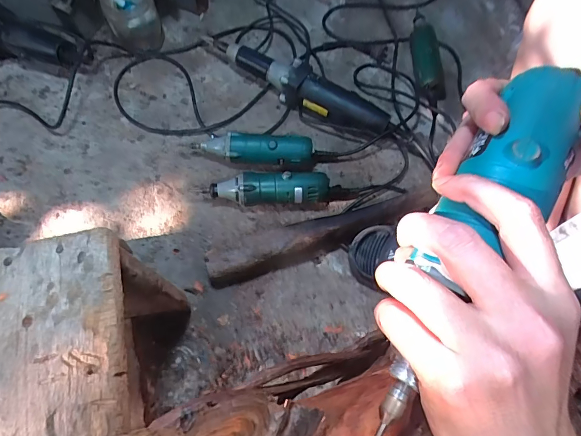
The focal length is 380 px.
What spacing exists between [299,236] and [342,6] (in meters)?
0.627

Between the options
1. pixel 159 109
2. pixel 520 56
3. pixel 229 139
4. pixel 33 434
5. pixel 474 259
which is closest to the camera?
pixel 474 259

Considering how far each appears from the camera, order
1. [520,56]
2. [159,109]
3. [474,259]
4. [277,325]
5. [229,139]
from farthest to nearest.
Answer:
[159,109], [229,139], [277,325], [520,56], [474,259]

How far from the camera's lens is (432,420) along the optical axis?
16.8cm

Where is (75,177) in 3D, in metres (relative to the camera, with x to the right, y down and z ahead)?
(-0.369, -0.070, 0.648)

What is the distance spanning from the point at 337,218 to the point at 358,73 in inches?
14.87

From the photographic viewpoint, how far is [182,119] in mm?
709

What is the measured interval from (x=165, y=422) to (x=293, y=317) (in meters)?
0.337

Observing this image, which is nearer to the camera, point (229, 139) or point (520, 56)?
point (520, 56)

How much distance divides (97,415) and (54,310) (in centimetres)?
8.4

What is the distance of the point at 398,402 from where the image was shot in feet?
0.576

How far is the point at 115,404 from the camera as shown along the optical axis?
264mm

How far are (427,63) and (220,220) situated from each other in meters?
0.495

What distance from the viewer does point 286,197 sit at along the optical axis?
62.8 centimetres

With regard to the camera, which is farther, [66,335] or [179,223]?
[179,223]

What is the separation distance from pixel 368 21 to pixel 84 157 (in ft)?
2.217

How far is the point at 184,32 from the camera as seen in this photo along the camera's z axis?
788 mm

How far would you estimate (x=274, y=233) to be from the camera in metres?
0.583

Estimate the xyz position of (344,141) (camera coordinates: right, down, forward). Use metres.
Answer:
(0.104, -0.147, 0.727)

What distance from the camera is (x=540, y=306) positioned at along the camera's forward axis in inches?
5.93

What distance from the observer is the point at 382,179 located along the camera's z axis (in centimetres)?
68.7

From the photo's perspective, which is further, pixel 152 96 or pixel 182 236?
pixel 152 96

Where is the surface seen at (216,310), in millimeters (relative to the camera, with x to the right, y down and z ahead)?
(-115, 143, 582)
